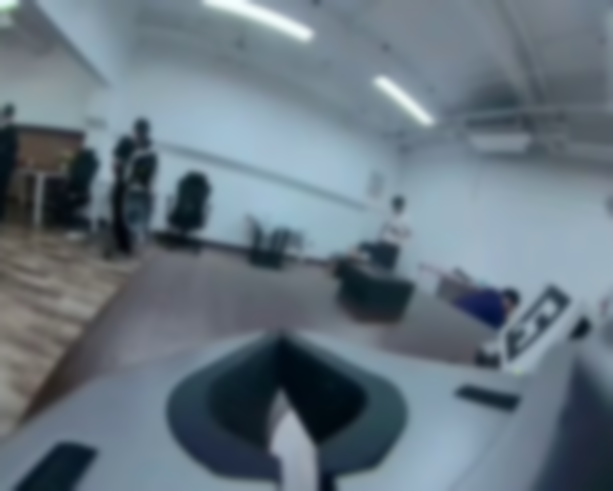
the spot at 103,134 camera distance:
1.86 m
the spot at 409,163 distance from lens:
4.37 m
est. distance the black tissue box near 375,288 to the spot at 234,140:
3.27 m
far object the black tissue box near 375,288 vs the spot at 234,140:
the spot at 234,140
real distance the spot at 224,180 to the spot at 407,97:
3.10 m
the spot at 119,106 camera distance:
1.86 m
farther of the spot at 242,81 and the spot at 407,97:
the spot at 242,81
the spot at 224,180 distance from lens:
3.05 m
